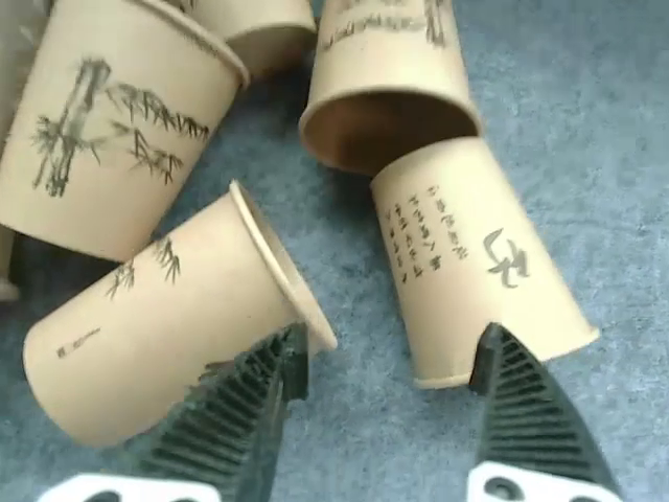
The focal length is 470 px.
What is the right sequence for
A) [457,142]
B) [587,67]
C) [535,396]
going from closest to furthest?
[535,396] < [457,142] < [587,67]

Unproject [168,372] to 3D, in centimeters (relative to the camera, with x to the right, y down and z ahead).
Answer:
(-5.1, 4.0, 14.9)

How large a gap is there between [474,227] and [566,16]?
0.181 meters

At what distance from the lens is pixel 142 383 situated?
14.9 centimetres

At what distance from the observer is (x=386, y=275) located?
228 millimetres

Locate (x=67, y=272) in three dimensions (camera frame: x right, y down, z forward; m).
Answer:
(-0.115, 0.011, 0.207)

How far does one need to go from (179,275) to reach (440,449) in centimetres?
14.9

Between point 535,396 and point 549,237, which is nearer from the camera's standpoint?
point 535,396

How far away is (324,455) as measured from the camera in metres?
0.215

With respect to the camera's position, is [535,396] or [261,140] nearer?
[535,396]

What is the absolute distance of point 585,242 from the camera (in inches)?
9.65

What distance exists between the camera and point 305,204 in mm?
228

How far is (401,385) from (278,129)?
5.34 inches

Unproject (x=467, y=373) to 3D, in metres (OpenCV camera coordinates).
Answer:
(0.046, 0.043, 0.159)

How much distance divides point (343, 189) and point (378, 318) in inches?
2.53

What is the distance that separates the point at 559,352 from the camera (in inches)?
6.10

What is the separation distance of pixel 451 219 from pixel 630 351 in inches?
5.66

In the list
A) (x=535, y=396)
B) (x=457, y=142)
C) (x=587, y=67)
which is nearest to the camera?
(x=535, y=396)

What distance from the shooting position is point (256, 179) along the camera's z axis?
0.740 feet

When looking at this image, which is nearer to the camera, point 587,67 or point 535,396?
point 535,396

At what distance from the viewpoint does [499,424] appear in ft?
0.296

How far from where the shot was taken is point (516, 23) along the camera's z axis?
0.863 feet

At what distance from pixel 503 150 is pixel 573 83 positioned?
0.058 m
